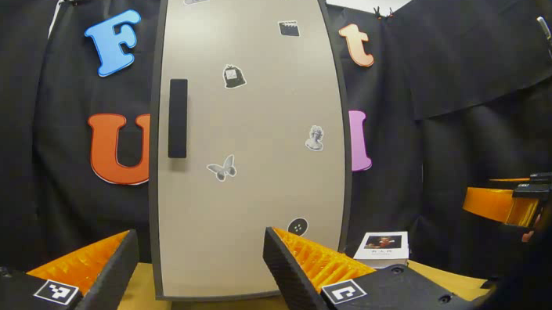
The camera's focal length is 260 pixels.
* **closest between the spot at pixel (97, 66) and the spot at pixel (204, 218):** the spot at pixel (204, 218)
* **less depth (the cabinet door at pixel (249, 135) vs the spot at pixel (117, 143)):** the cabinet door at pixel (249, 135)
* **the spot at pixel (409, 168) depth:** 1095 mm
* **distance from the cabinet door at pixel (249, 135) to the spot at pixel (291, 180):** 121 mm
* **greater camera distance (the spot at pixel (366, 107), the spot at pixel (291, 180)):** the spot at pixel (366, 107)
